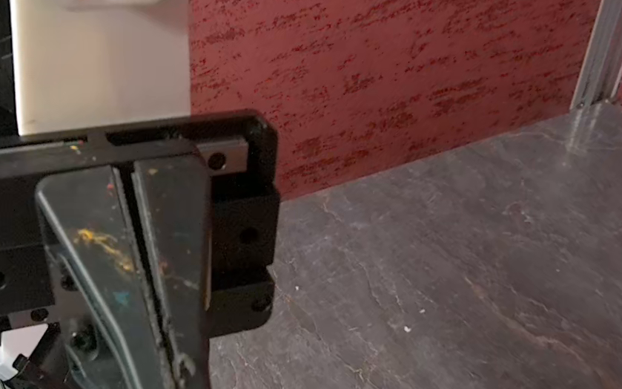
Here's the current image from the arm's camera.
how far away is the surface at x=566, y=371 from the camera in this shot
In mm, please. 528
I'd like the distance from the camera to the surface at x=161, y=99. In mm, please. 137
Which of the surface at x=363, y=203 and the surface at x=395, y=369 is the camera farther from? surface at x=363, y=203
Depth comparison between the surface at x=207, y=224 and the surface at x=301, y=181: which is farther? surface at x=301, y=181
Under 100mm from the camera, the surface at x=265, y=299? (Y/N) N.
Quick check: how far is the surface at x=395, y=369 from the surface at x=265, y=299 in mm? 400
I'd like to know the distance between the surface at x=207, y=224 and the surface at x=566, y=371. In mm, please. 508
